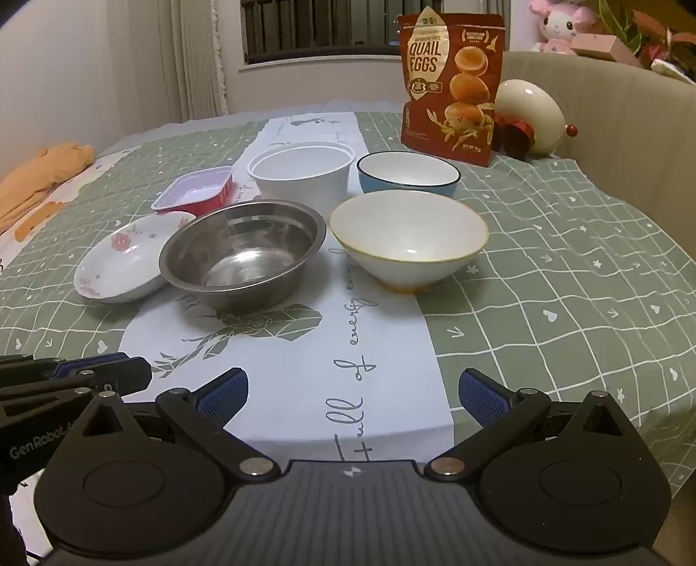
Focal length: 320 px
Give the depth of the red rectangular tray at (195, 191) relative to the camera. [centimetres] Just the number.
54.3
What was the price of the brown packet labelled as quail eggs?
The photo does not show its price.
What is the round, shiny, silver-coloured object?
It is a metal bowl.
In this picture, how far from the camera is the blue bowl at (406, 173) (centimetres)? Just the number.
46.3
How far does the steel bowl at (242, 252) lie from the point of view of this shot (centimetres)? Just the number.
36.9
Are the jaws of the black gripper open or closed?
The jaws of the gripper are open.
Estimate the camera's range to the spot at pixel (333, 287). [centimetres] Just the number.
32.0
